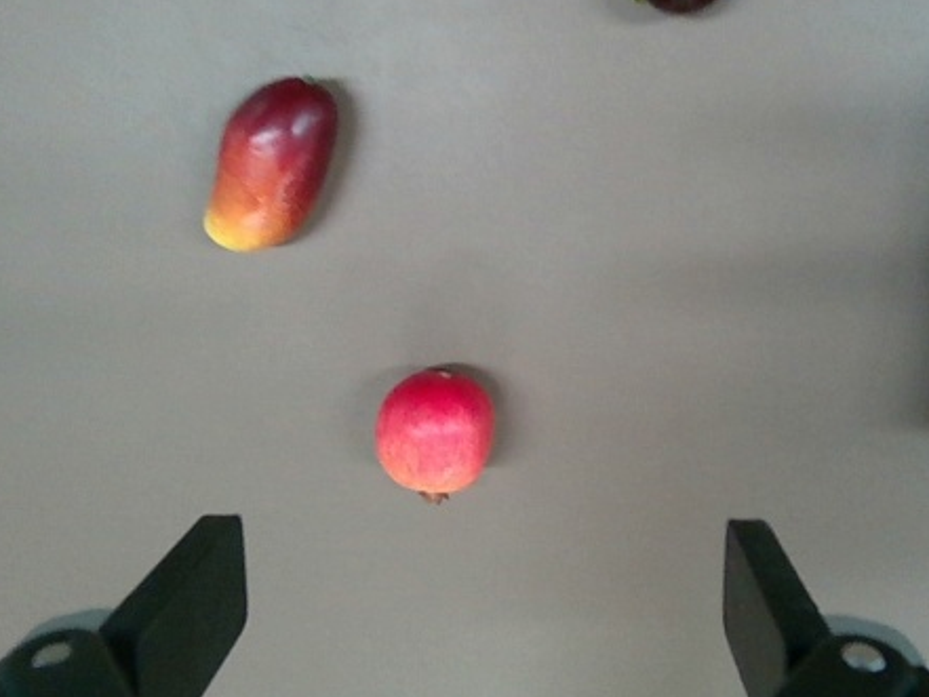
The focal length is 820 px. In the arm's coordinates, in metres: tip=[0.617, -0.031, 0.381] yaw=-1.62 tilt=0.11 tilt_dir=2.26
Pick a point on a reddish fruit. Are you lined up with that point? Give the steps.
Reddish fruit: pixel (279, 140)
Where the gripper would land: (566, 254)
Offset right in the image ~ -0.168 m
Offset up in the image ~ 0.080 m
Image right, in the arm's axes = (cos(yaw), sin(yaw)) = (cos(-1.62), sin(-1.62)) = (-0.049, -0.999)
Image up, in the arm's axes = (-sin(yaw), cos(yaw)) = (0.999, -0.049)
Move = offset right * image right + offset up * image up = -0.168 * (-0.049, -0.999) + 0.080 * (0.999, -0.049) = (0.088, 0.164) m
New position = tip + move = (0.617, -0.031) + (0.088, 0.164) = (0.705, 0.133) m
Length of the move = sqrt(0.088**2 + 0.164**2) = 0.186 m
Lined up (within 0.02 m)? 0.186 >= 0.02, so no
